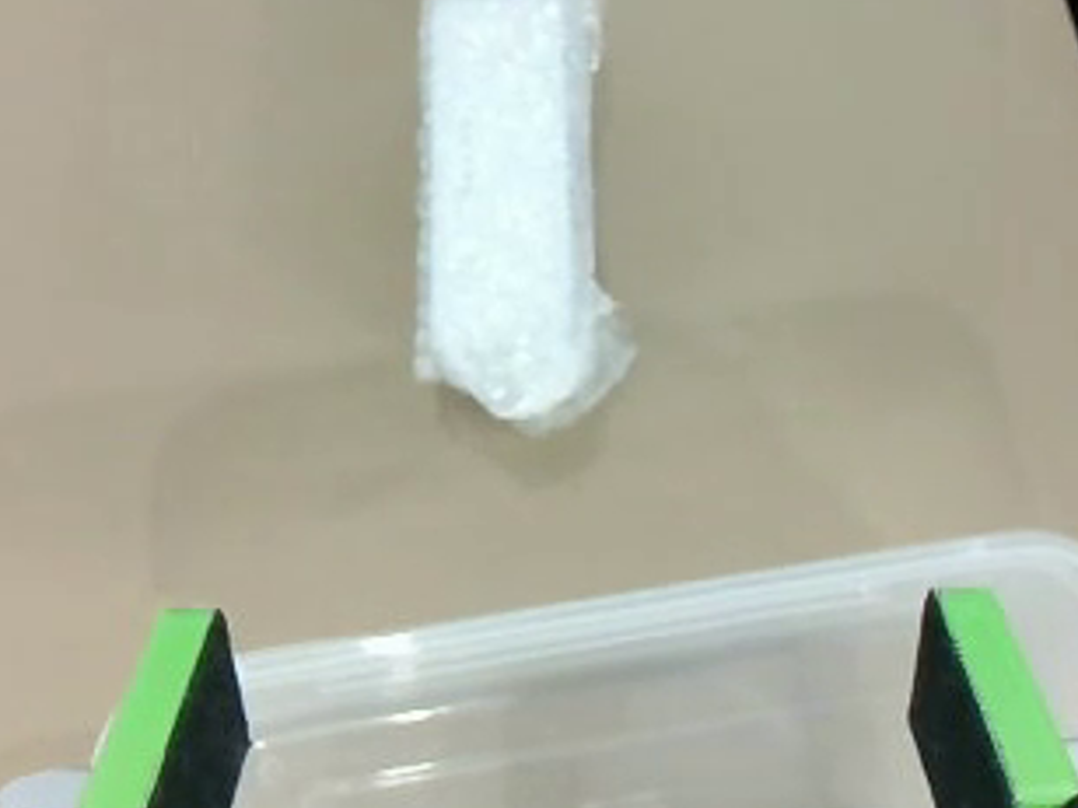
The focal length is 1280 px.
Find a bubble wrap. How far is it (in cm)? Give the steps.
Location: (523, 330)
Endpoints: (421, 187), (589, 187)
Span in pixels = 589 - 421 = 168 px
Actual span ~ 5.7 cm
Depth = focal length * actual span / span in pixels = 1280 * 5.7 / 168 = 43.4 cm
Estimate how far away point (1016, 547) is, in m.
0.375
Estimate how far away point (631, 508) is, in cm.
47.6
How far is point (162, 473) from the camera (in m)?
0.472
